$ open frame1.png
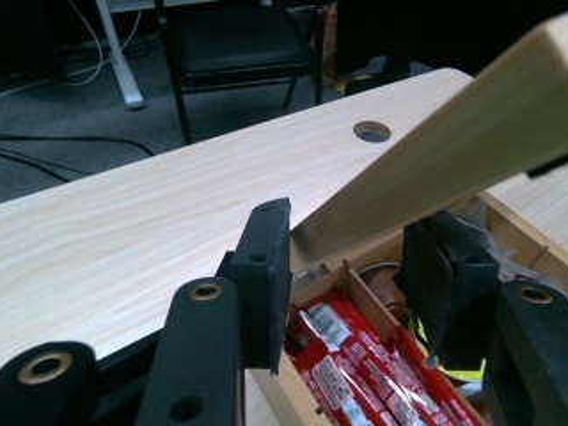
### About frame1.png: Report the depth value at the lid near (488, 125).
4.8 cm

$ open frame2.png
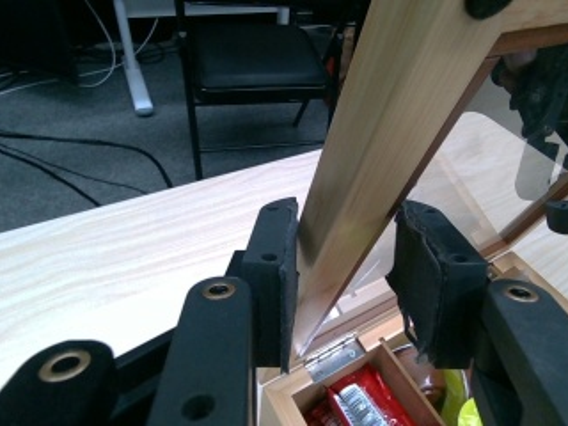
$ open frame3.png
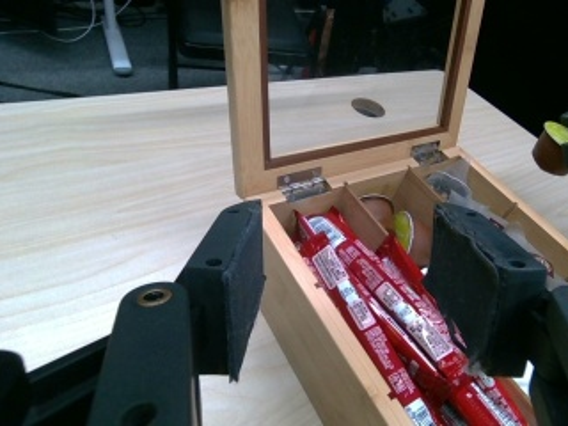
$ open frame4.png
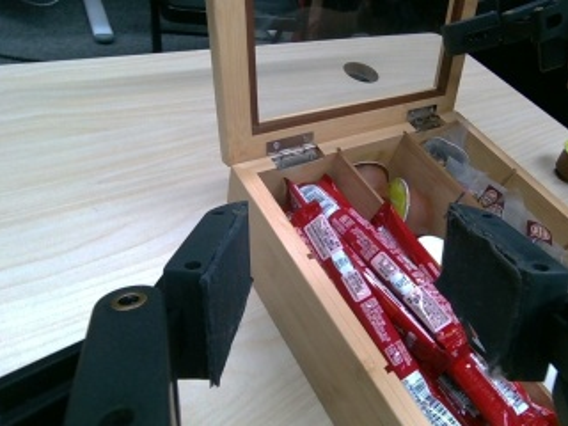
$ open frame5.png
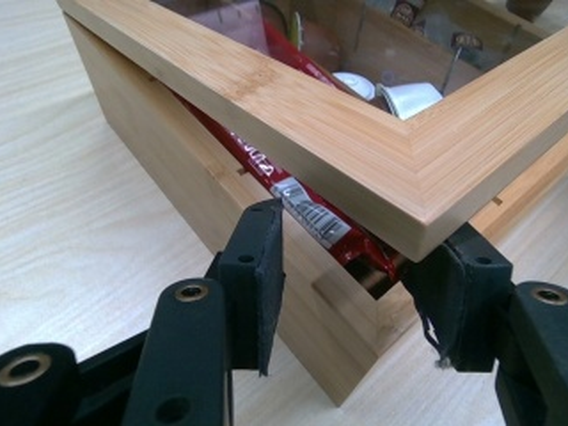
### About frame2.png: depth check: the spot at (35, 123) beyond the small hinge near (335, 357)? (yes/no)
yes

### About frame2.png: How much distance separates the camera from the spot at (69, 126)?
152.0 cm

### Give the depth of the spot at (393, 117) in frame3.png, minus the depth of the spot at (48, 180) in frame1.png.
-101.7 cm

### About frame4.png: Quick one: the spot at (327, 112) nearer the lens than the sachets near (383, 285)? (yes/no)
no

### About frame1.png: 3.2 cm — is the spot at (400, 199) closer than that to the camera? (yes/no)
no

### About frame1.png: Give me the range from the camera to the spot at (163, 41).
104.0 cm

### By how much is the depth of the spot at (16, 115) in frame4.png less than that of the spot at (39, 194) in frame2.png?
91.9 cm

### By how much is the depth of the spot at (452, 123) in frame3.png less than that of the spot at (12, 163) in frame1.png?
103.3 cm

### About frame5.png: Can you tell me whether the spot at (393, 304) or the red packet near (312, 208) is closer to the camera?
the spot at (393, 304)

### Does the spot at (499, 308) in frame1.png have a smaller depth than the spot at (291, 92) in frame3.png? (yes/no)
yes

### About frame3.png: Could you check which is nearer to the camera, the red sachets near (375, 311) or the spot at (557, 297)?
the spot at (557, 297)

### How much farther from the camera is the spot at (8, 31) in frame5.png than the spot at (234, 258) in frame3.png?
24.9 cm

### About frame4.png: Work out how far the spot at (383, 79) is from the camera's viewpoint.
29.4 cm

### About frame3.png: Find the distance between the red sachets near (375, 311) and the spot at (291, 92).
14.9 cm

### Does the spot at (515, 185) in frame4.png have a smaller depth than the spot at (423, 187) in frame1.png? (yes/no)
no

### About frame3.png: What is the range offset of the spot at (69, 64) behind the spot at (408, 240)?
129.1 cm

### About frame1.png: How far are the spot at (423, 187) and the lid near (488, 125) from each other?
1.7 cm

